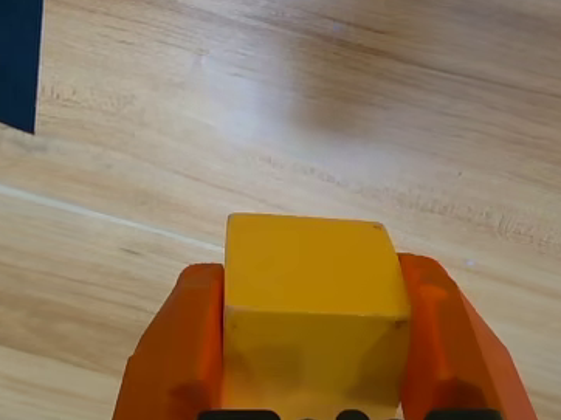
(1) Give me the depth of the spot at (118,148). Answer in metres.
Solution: approximately 0.248 m
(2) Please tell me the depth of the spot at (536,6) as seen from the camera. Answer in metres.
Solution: approximately 0.208 m
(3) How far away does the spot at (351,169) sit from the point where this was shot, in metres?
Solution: approximately 0.241 m
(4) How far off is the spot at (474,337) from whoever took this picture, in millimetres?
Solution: approximately 109 mm
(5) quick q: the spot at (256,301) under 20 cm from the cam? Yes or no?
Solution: yes
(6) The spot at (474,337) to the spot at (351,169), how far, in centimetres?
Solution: approximately 13.8 cm
